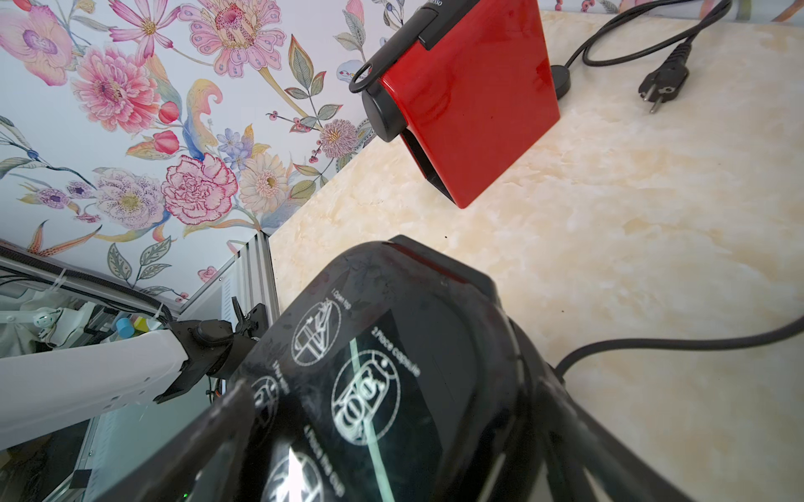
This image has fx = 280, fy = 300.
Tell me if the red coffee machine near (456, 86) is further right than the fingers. yes
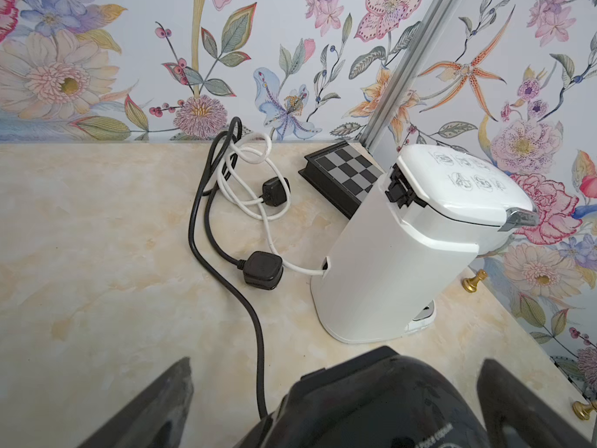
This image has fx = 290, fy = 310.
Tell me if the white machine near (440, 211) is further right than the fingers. yes
